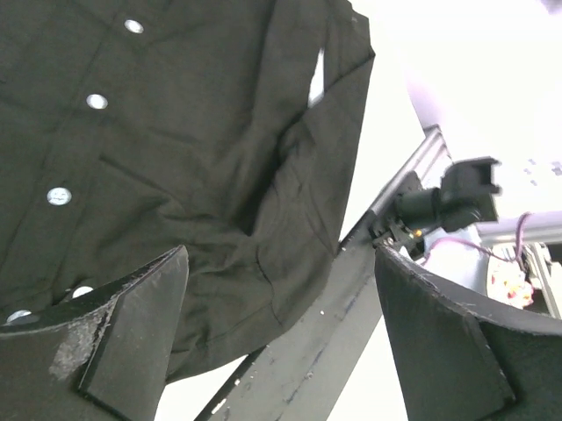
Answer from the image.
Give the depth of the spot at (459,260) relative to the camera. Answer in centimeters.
70.6cm.

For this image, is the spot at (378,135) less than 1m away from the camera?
Yes.

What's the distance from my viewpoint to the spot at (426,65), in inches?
27.3in.

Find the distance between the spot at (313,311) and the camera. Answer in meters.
0.387m.

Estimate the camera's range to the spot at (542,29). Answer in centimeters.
56.9cm.

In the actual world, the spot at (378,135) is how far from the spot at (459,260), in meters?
0.335m.

